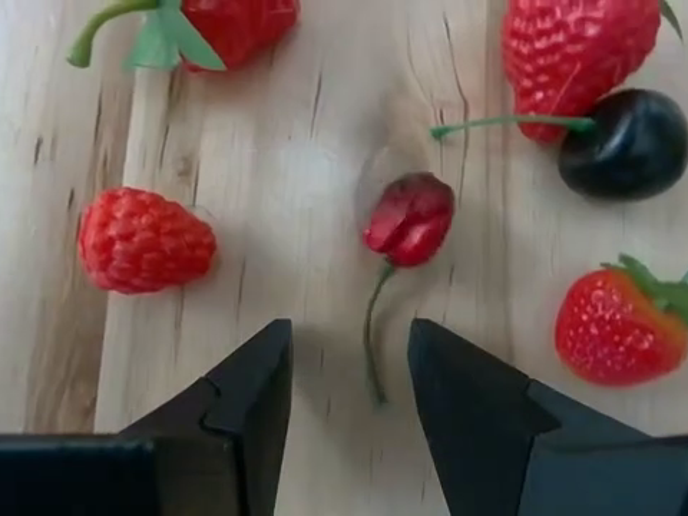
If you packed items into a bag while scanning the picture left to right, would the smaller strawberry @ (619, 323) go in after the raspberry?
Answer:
yes
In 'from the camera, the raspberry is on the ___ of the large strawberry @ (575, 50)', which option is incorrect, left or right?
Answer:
right
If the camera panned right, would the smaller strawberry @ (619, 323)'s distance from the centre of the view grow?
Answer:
no
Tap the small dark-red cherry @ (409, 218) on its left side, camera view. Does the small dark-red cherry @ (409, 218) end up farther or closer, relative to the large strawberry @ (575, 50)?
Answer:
closer
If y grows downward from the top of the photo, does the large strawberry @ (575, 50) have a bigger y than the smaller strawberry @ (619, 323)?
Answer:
no
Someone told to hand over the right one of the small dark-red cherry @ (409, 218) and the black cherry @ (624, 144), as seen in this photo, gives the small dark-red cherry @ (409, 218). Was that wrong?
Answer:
yes
